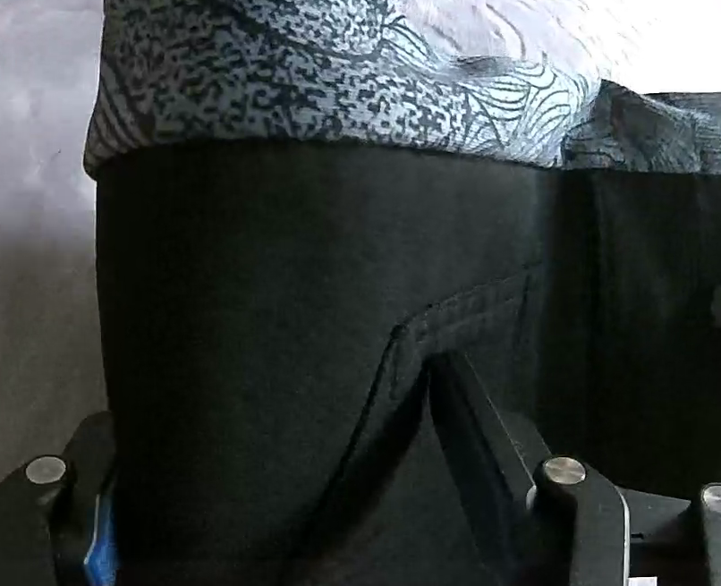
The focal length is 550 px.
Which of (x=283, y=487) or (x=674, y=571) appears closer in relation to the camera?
(x=674, y=571)

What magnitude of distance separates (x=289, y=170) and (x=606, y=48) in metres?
0.40

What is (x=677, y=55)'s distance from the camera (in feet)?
1.56

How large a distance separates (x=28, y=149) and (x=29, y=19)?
6.1 cm

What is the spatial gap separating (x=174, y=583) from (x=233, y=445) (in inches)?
1.20

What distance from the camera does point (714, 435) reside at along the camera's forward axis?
0.595 feet

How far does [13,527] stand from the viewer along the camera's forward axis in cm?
6.1

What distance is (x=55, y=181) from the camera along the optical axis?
190 millimetres

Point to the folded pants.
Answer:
(391,288)

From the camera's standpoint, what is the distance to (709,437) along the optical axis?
0.18 m

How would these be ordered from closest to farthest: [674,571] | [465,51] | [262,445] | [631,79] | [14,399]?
[674,571]
[262,445]
[14,399]
[465,51]
[631,79]

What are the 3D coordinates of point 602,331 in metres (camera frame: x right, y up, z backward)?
(0.085, -0.015, -0.183)

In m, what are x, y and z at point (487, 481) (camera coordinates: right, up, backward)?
(0.021, -0.031, -0.085)

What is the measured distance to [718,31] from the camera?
0.61 m

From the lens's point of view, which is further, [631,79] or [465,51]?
[631,79]

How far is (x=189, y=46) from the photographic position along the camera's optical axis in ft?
0.26

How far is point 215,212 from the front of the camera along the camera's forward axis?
8.4 cm

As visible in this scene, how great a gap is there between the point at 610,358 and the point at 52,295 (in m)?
0.20
